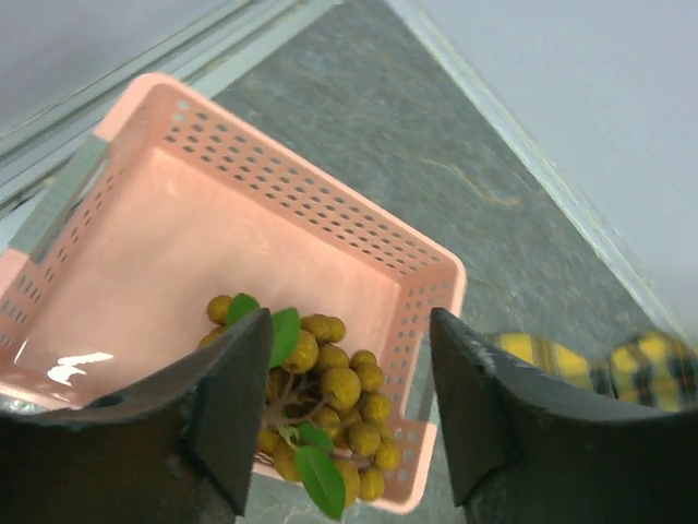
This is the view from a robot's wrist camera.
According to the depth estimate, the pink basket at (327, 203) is 13.8 inches from the camera.
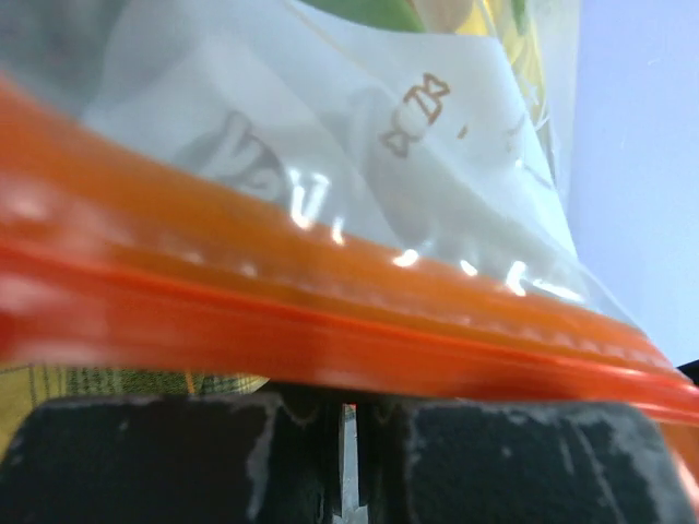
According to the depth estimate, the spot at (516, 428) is 1.3 inches from the camera.
